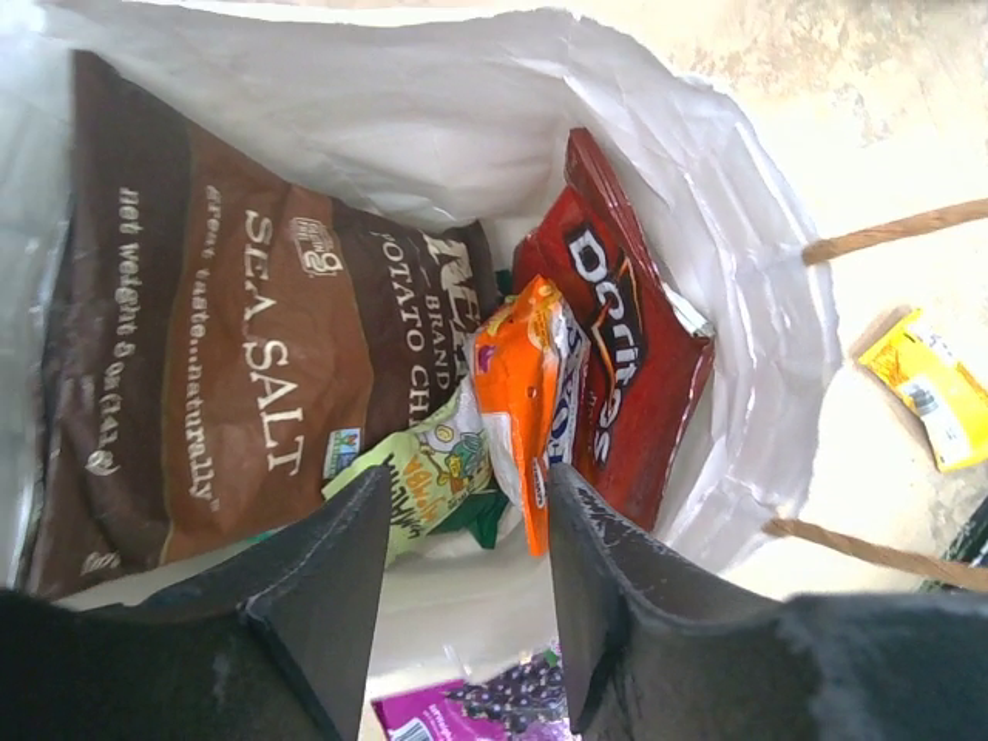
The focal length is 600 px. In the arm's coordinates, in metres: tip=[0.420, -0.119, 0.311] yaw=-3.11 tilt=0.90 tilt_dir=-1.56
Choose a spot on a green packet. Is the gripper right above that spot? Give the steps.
Green packet: pixel (414, 476)
Spot straight below the gripper: (472, 445)
Offset right in the picture: about -0.029 m
Offset up in the picture: about -0.015 m
Picture right, in the arm's axes = (cos(yaw), sin(yaw)) = (cos(-3.11), sin(-3.11)) = (-1.000, -0.032)
Picture up, in the arm's axes = (-sin(yaw), cos(yaw)) = (0.032, -1.000)
Move = offset right * picture right + offset up * picture up = -0.029 * (-1.000, -0.032) + (-0.015) * (0.032, -1.000) = (0.029, 0.016) m
Goal = tip + move = (0.420, -0.119) + (0.029, 0.016) = (0.449, -0.103) m
Length of the move = sqrt(0.029^2 + 0.016^2) = 0.033 m
Lined up (within 0.02 m)? 0.033 >= 0.02, so no
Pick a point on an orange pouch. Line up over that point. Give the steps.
Orange pouch: pixel (521, 386)
Spot straight below the gripper: (472, 445)
Offset right in the picture: about 0.022 m
Offset up in the picture: about 0.029 m
Picture right, in the arm's axes = (cos(yaw), sin(yaw)) = (cos(-3.11), sin(-3.11)) = (-1.000, -0.032)
Picture up, in the arm's axes = (-sin(yaw), cos(yaw)) = (0.032, -1.000)
Move = offset right * picture right + offset up * picture up = 0.022 * (-1.000, -0.032) + 0.029 * (0.032, -1.000) = (-0.021, -0.030) m
Goal = tip + move = (0.420, -0.119) + (-0.021, -0.030) = (0.399, -0.149) m
Length of the move = sqrt((-0.021)^2 + (-0.030)^2) = 0.037 m
Already lined up (within 0.02 m)? 0.037 >= 0.02, so no
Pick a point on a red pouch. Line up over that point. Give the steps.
Red pouch: pixel (627, 348)
Spot straight below the gripper: (472, 445)
Offset right in the picture: about 0.077 m
Offset up in the picture: about 0.050 m
Picture right, in the arm's axes = (cos(yaw), sin(yaw)) = (cos(-3.11), sin(-3.11)) = (-1.000, -0.032)
Picture up, in the arm's axes = (-sin(yaw), cos(yaw)) = (0.032, -1.000)
Move = offset right * picture right + offset up * picture up = 0.077 * (-1.000, -0.032) + 0.050 * (0.032, -1.000) = (-0.075, -0.052) m
Goal = tip + move = (0.420, -0.119) + (-0.075, -0.052) = (0.345, -0.171) m
Length of the move = sqrt((-0.075)^2 + (-0.052)^2) = 0.091 m
Already lined up (within 0.02 m)? 0.091 >= 0.02, so no
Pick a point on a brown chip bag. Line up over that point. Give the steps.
Brown chip bag: pixel (232, 340)
Spot straight below the gripper: (472, 445)
Offset right in the picture: about -0.101 m
Offset up in the picture: about 0.047 m
Picture right, in the arm's axes = (cos(yaw), sin(yaw)) = (cos(-3.11), sin(-3.11)) = (-1.000, -0.032)
Picture up, in the arm's axes = (-sin(yaw), cos(yaw)) = (0.032, -1.000)
Move = offset right * picture right + offset up * picture up = -0.101 * (-1.000, -0.032) + 0.047 * (0.032, -1.000) = (0.103, -0.044) m
Goal = tip + move = (0.420, -0.119) + (0.103, -0.044) = (0.523, -0.163) m
Length of the move = sqrt(0.103^2 + (-0.044)^2) = 0.112 m
Already lined up (within 0.02 m)? 0.112 >= 0.02, so no
